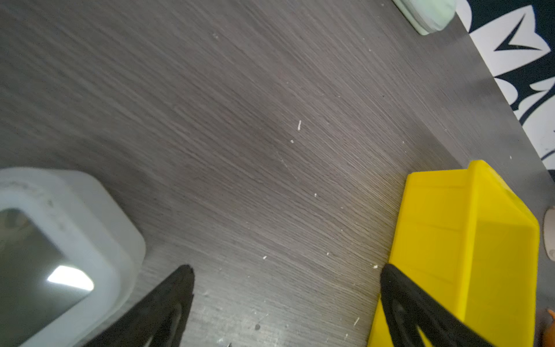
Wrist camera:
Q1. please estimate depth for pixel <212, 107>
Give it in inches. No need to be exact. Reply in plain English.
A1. Pixel <212, 107> sits 6 in from the camera.

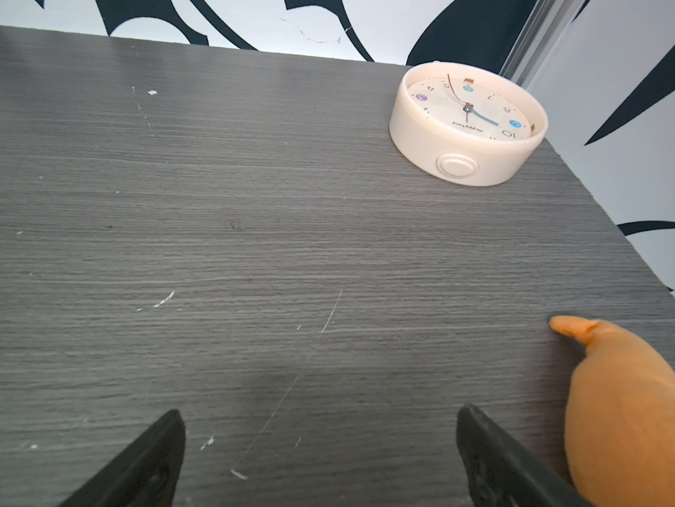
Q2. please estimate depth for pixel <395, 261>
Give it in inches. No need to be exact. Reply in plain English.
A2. Pixel <395, 261> sits 7 in from the camera.

